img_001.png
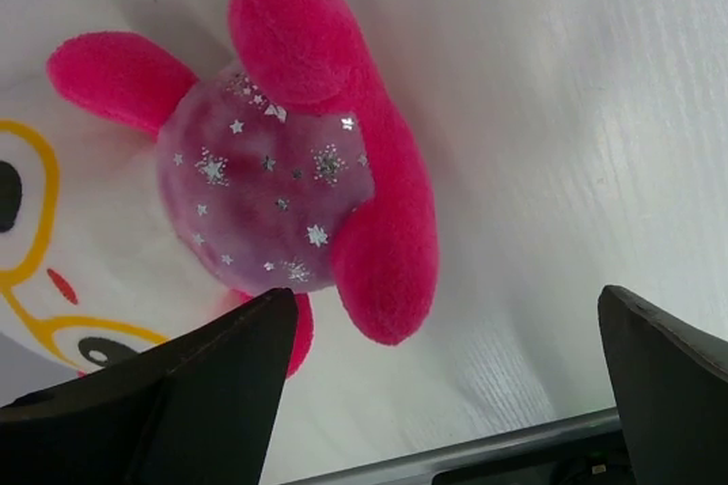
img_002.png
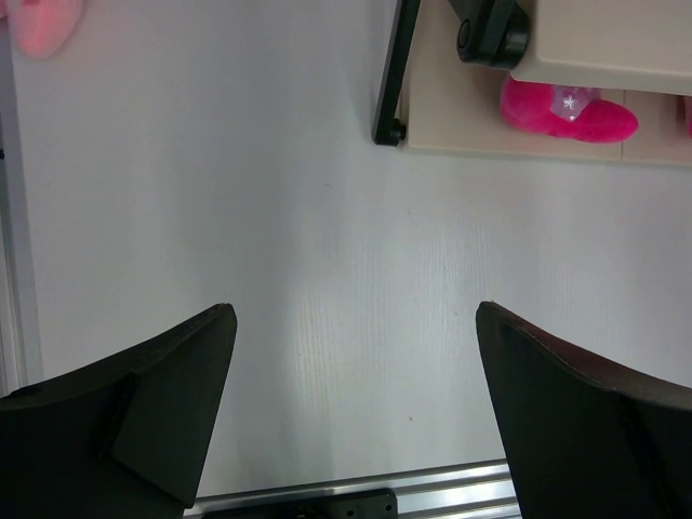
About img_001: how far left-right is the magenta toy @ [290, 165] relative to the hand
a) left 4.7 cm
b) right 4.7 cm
a)
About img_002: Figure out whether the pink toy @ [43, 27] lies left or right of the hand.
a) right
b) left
b)
